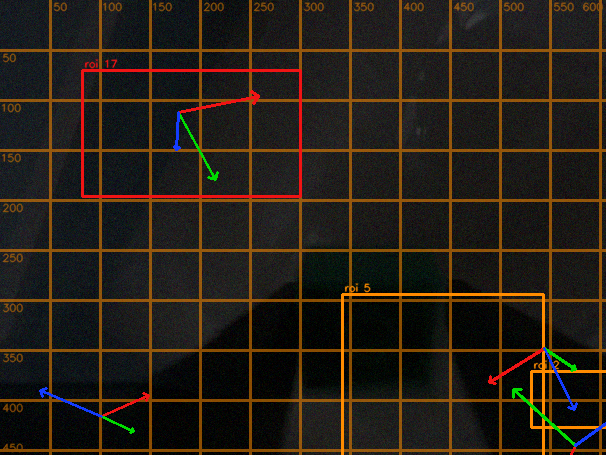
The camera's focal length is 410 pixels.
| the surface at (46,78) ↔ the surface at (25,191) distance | 4.9 centimetres |
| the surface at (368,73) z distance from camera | 11.2 centimetres |
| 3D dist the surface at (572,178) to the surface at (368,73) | 6.1 centimetres |
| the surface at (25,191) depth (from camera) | 17.4 centimetres |
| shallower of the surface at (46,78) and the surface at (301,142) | the surface at (301,142) |
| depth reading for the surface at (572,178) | 10.1 centimetres |
